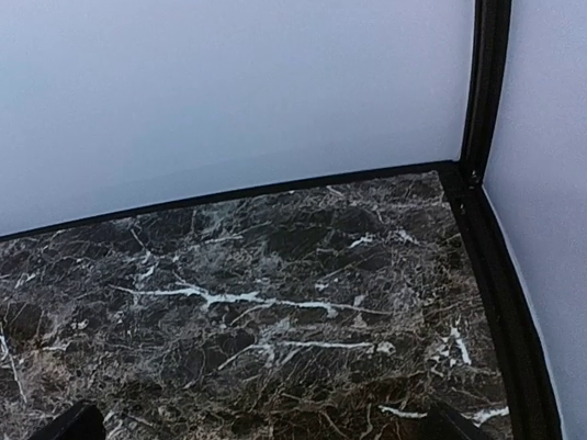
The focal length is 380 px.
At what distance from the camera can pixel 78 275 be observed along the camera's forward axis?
44.7 centimetres

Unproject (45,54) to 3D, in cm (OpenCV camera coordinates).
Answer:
(-28.2, -19.8, 34.1)

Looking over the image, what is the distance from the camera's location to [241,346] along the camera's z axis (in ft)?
1.15

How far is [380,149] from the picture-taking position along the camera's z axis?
0.47 metres

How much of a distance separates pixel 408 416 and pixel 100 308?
362 mm

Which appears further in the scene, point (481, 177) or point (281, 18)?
point (481, 177)

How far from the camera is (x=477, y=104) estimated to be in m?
0.40

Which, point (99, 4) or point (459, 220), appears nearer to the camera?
point (99, 4)

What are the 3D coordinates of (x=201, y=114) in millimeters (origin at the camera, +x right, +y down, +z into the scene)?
(-107, -126, 424)

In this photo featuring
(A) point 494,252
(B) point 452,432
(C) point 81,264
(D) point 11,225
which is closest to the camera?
(B) point 452,432

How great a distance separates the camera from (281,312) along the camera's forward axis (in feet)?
1.21

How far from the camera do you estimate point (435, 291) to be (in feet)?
1.15

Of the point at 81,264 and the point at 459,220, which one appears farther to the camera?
the point at 81,264

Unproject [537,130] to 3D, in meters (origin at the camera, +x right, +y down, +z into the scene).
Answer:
(0.244, -0.091, 0.316)

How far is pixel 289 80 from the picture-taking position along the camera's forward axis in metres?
0.40

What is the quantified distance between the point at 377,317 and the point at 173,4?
1.211ft

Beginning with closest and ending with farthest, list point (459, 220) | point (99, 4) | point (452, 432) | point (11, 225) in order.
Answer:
1. point (452, 432)
2. point (99, 4)
3. point (459, 220)
4. point (11, 225)

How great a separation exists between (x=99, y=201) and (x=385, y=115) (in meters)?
0.42

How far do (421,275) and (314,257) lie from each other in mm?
116

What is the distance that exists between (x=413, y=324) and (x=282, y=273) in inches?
5.73

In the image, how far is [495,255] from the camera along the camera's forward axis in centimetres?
37.5

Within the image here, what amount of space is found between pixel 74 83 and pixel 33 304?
30.4cm

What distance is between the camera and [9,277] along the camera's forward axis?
47.1cm
